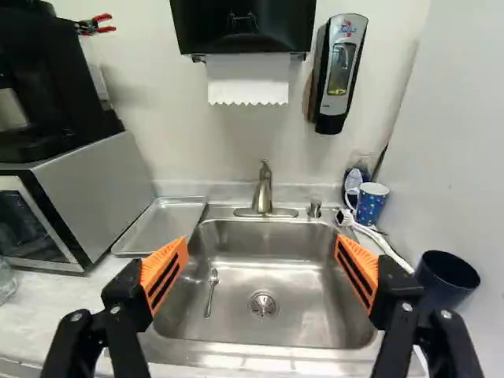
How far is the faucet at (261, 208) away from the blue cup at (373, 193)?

39.0 cm

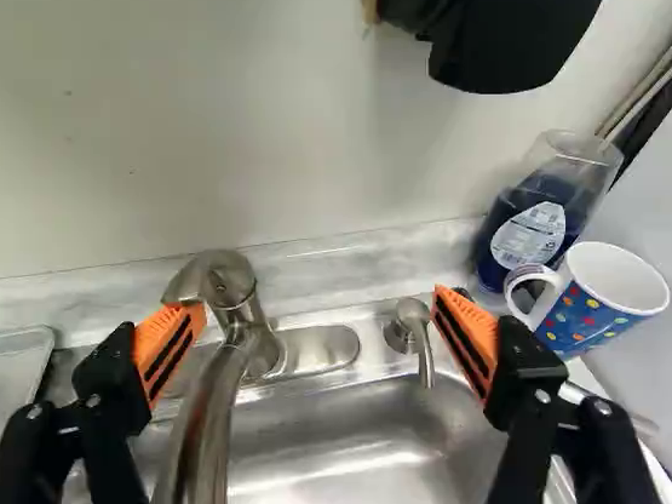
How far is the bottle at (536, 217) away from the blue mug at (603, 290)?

8.9 cm

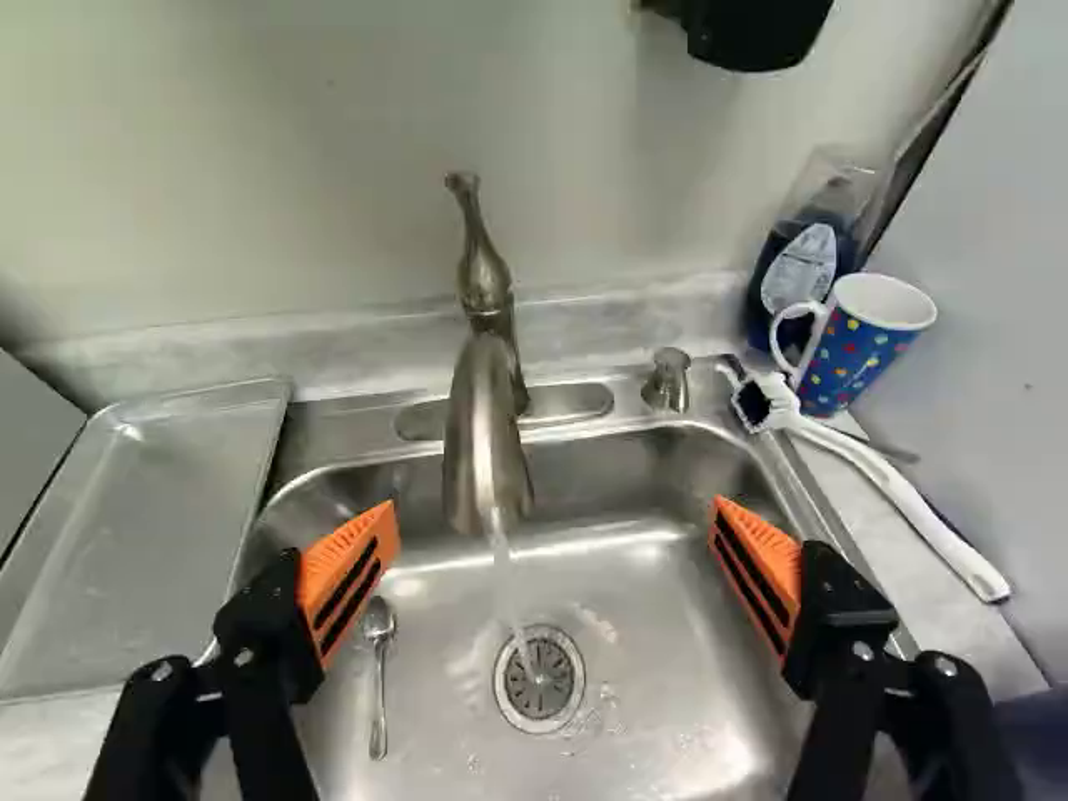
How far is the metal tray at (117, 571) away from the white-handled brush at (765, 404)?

66.2 cm

